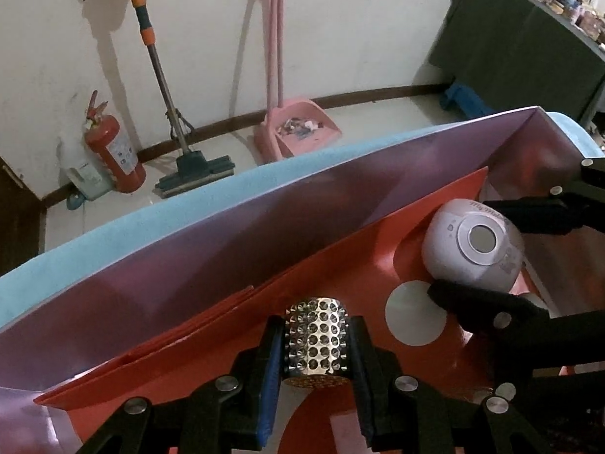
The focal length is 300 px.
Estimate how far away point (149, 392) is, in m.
0.110
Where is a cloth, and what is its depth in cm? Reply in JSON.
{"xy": [503, 42], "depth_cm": 75.7}
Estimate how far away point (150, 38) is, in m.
0.524
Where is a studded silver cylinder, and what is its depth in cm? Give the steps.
Pixel: (315, 321)
Opposite edges: (286, 342), (346, 342)
Size in pixels = 346 − 286 = 60 px
True size ≈ 2.2 cm
Distance from the camera = focal length × true size ÷ size in pixels = 300 × 2.2 ÷ 60 = 11.0 cm
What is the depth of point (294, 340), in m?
0.105
